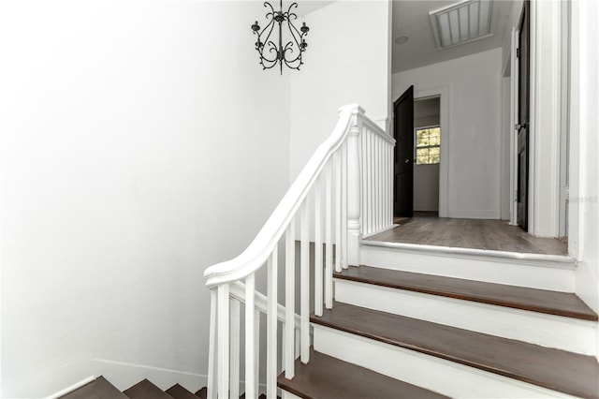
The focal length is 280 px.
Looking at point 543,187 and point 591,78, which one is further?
point 543,187

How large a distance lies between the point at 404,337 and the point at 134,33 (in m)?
2.24

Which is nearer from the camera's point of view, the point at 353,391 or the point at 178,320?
the point at 353,391

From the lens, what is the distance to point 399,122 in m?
4.03

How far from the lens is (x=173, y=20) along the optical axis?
200cm

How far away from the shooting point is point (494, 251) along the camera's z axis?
1.39m

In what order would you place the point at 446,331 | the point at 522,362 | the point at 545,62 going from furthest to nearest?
the point at 545,62 > the point at 446,331 > the point at 522,362

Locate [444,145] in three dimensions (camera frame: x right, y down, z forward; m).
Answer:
(2.31, -0.86, 4.54)

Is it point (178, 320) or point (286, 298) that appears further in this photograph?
point (178, 320)

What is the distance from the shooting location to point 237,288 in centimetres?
119

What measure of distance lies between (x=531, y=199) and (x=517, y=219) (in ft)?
2.77

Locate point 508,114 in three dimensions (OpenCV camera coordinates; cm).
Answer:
(291, -118, 396)

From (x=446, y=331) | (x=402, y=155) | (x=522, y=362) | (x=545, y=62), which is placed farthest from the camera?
(x=402, y=155)

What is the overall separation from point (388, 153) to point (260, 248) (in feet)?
5.87

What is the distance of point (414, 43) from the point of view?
399 centimetres

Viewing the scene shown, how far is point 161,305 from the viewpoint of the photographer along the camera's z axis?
1881 mm

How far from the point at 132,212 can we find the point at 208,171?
2.13 ft

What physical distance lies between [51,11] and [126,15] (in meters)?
0.41

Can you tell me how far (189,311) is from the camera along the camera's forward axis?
206cm

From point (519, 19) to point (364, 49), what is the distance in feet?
4.66

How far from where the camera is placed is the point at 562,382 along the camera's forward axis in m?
0.89

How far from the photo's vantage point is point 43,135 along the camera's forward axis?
1.39 meters

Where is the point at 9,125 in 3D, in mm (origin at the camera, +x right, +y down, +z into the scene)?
(-1313, -333, 1290)
